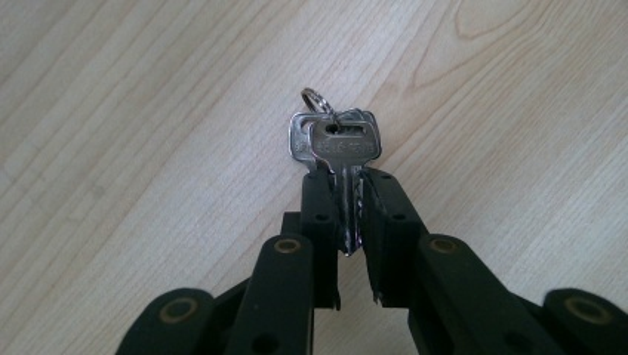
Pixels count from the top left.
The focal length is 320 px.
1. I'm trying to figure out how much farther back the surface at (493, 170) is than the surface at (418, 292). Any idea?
5.5 centimetres.
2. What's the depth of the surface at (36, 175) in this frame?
13.3 centimetres.
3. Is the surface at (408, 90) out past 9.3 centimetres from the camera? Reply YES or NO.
YES.
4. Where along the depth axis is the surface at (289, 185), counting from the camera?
12.9 centimetres.
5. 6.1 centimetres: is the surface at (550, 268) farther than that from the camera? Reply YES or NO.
YES.
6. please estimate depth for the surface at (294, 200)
12.9 centimetres.
